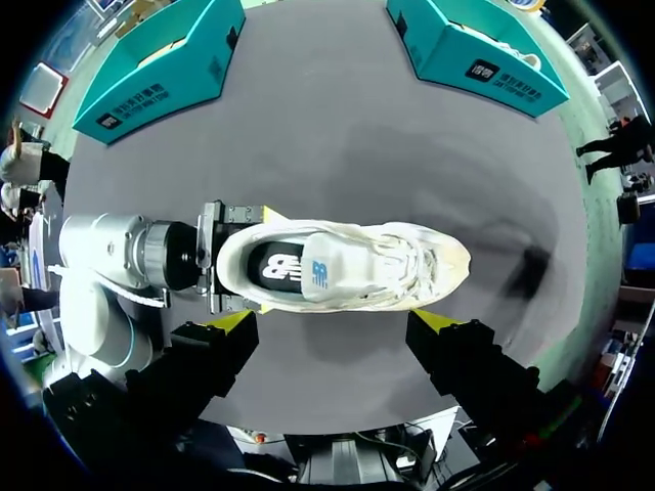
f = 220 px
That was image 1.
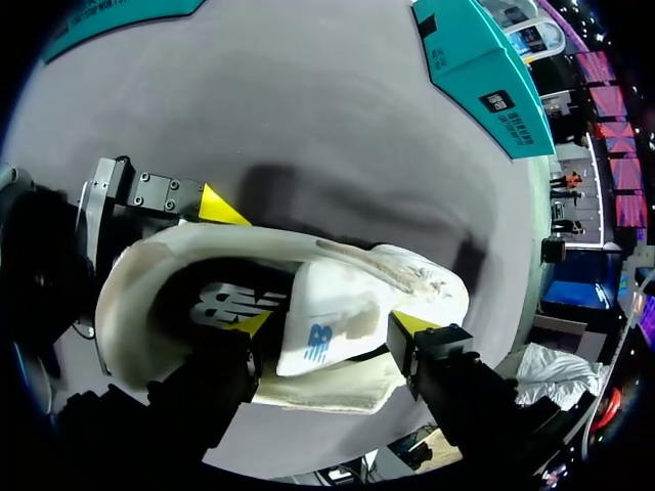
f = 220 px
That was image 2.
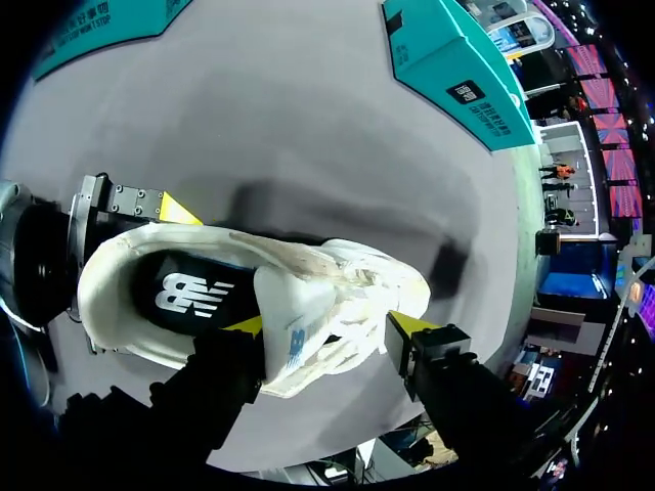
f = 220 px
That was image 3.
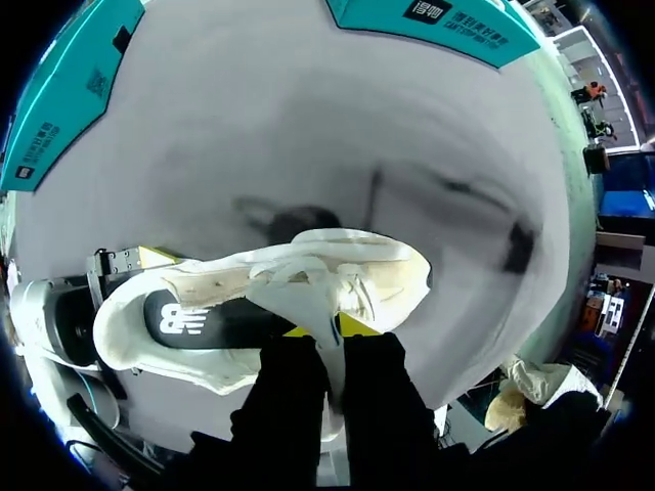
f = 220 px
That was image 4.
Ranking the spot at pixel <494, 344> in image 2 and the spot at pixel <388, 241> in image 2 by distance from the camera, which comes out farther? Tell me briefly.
The spot at pixel <494, 344> in image 2.
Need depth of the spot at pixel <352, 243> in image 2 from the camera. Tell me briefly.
I'd say 19.5 cm.
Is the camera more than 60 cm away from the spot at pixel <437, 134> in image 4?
No.
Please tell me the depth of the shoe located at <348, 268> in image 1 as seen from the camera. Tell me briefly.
About 20.1 cm.
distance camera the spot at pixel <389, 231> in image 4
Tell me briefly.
It's about 21.8 cm away.
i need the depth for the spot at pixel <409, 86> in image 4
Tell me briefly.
21.3 cm or so.
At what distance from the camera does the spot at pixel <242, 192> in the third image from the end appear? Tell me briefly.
Roughly 15.4 cm from the viewpoint.
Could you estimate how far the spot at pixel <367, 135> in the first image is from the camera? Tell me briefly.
It's about 28.7 cm away.
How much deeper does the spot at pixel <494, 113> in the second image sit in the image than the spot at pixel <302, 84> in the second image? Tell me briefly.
Roughly 9.4 cm farther from the camera.
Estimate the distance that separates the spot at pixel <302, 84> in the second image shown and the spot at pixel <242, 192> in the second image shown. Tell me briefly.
The distance is about 12.0 cm.
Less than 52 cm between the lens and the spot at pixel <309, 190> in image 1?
Yes.
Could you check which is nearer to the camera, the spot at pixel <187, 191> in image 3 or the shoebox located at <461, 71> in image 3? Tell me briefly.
The closer one is the spot at pixel <187, 191> in image 3.
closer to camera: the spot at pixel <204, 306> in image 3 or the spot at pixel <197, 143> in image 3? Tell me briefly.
Going with the spot at pixel <204, 306> in image 3.
